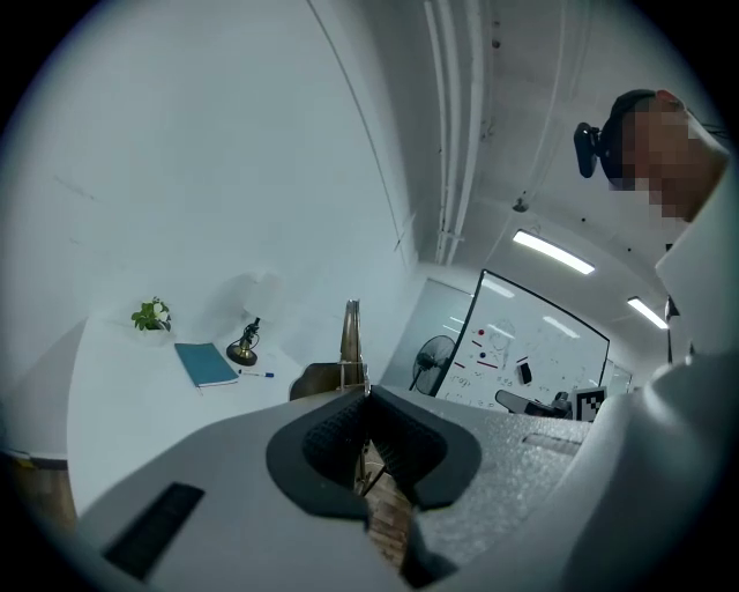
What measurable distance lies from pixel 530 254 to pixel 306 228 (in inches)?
155.69

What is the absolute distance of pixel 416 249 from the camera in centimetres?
295.5

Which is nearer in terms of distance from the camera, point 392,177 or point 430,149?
point 392,177

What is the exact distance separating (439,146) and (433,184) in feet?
2.198

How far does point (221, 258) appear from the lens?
21.05 inches

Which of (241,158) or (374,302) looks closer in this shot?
(241,158)

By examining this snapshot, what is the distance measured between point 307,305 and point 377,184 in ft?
3.481

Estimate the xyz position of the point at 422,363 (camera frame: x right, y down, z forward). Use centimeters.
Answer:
(64.8, 84.0, 206.0)

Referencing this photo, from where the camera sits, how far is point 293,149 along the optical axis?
59.2 centimetres

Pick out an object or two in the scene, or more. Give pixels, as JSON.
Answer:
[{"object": "blade", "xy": [349, 342]}]

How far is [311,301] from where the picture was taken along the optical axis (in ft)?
3.594

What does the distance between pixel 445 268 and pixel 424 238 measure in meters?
0.708

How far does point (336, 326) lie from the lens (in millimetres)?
1503

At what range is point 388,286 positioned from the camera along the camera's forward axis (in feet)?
7.665

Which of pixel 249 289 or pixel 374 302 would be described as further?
pixel 374 302

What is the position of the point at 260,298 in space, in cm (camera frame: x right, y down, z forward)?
(-42.5, 0.9, 61.1)

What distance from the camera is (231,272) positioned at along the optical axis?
0.590m

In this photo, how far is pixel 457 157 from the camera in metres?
1.271
